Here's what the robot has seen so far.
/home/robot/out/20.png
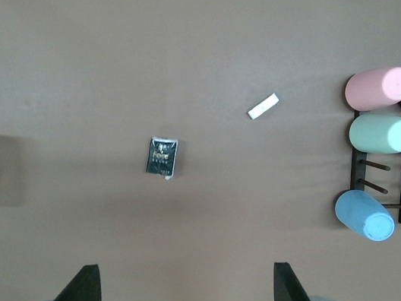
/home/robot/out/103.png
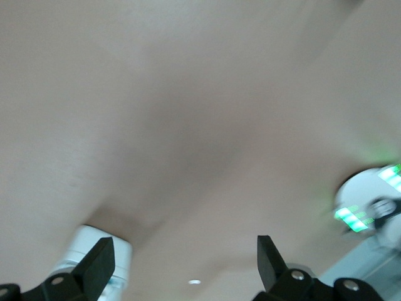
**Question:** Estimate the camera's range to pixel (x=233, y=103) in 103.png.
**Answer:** Looks like 51.9 cm.

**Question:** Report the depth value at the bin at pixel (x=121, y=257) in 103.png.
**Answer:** It's 59.4 cm away.

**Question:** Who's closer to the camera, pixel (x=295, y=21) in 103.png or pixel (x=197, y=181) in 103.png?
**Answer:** Pixel (x=295, y=21) in 103.png is nearer the lens.

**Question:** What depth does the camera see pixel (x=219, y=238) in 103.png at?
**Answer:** I'd estimate 69.8 cm.

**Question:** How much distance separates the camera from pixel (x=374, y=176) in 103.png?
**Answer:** About 63.4 cm.

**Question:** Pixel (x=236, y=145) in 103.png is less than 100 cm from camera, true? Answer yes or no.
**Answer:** Yes.

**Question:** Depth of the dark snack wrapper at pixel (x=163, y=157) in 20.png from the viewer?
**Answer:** About 60.1 cm from the camera.

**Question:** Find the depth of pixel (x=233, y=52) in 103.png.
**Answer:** Its depth is about 47.7 cm.

